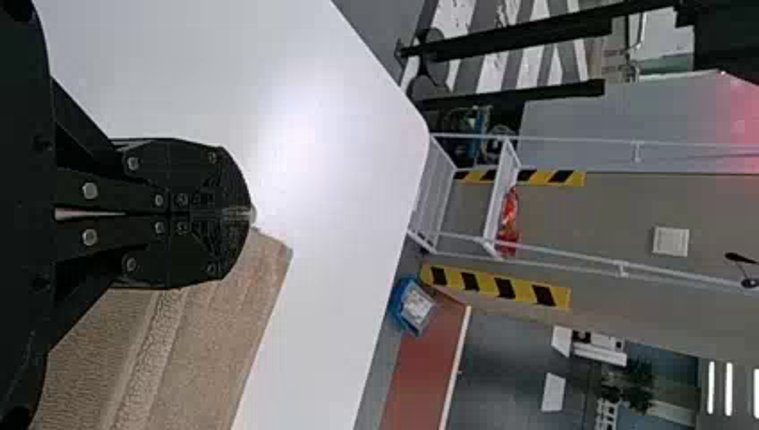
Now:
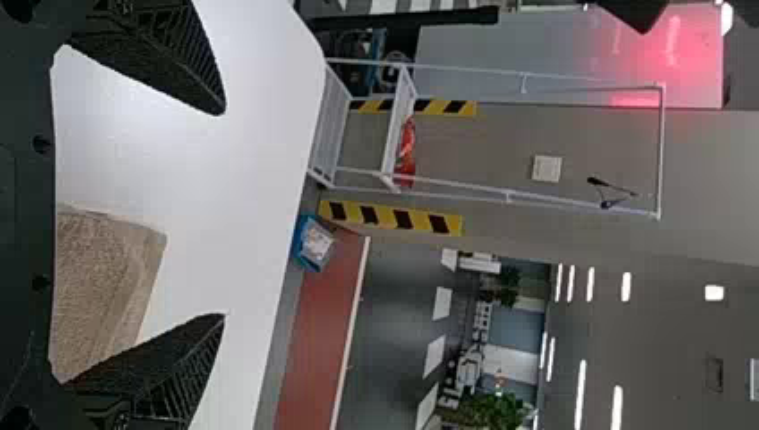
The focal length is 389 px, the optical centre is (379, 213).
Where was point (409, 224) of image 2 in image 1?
[511, 294]
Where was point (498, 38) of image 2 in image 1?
[612, 109]
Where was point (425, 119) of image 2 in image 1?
[529, 188]
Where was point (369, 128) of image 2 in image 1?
[472, 196]
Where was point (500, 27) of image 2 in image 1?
[608, 99]
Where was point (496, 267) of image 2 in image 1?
[622, 359]
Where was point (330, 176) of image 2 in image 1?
[432, 241]
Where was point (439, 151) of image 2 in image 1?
[544, 220]
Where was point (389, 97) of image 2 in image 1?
[492, 168]
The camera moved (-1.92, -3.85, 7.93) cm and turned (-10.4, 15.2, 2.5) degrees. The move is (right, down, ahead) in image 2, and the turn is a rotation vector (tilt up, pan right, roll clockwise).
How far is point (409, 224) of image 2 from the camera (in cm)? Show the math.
In image 1: (511, 294)
Lens distortion: small
Without the rotation = (511, 294) rotated by (10.4, -15.2, -2.5) degrees = (403, 216)
Shift in y = 216 - 224 = -8 px, too small to triangulate
Estimated depth ≈ 201.6 cm
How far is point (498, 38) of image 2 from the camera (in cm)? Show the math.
In image 1: (612, 109)
Lens distortion: small
Without the rotation = (612, 109) rotated by (10.4, -15.2, -2.5) degrees = (493, 37)
Shift in x = 493 - 498 = -5 px, too small to triangulate
Estimated depth ≈ 209.9 cm
